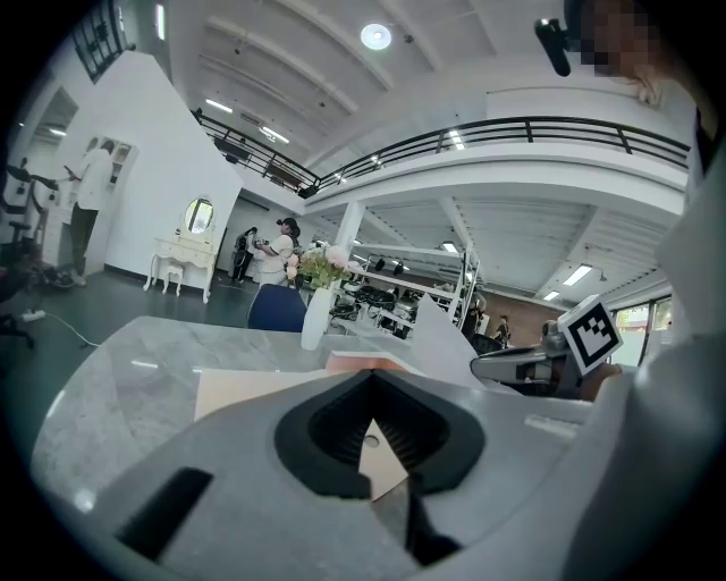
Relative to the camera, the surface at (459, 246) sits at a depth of 360 centimeters.
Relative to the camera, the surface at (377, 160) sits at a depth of 309 centimeters.
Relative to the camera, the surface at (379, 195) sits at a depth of 251 centimeters.
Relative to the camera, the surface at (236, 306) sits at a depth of 244 centimeters.
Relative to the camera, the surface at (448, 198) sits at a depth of 220 centimeters.
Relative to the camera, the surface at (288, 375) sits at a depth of 36 centimeters.
